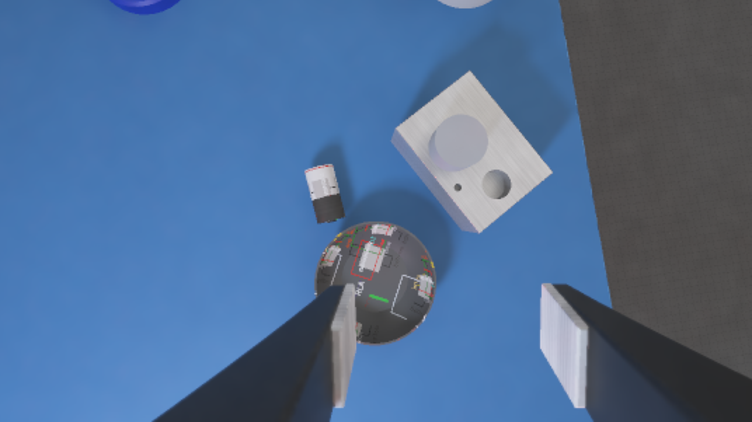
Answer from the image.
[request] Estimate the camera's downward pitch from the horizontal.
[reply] About 89°
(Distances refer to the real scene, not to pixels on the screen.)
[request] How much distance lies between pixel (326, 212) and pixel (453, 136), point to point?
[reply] About 5.4 inches
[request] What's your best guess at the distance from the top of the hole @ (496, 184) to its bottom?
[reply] About 0.7 inches
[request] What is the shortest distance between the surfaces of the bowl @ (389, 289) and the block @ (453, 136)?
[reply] About 1.5 inches
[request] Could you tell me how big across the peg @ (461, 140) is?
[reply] About 1.6 inches
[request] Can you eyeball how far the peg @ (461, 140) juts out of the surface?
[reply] About 1.4 inches
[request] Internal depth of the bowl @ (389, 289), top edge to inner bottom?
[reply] About 1.1 inches
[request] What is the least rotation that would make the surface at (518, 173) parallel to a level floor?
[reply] About 1°
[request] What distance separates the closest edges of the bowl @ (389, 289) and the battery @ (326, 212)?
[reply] About 0.5 inches
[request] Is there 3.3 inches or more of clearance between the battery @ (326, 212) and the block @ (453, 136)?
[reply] No
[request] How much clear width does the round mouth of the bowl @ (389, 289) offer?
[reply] About 4.0 inches
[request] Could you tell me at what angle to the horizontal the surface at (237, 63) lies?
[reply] About 0°
